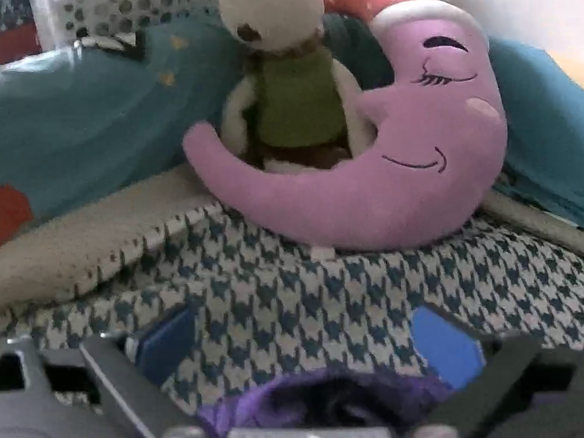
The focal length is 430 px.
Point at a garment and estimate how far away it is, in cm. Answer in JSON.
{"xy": [301, 112], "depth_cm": 43.1}
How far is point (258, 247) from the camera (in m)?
0.36
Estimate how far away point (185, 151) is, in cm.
39.5
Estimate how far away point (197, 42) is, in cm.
40.4
